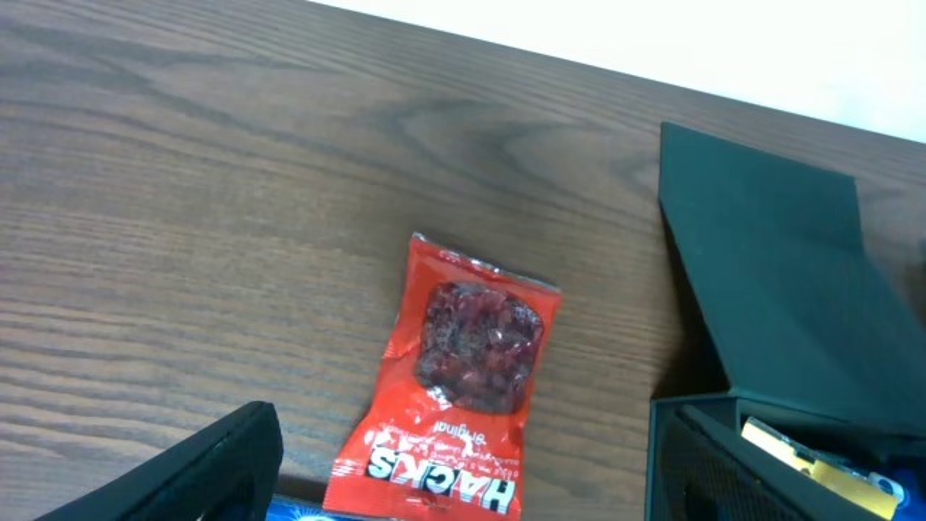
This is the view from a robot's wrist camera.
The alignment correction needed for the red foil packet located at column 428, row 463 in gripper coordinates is 0.022 m to the left and 0.152 m down.
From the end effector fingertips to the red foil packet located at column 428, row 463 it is 0.195 m.
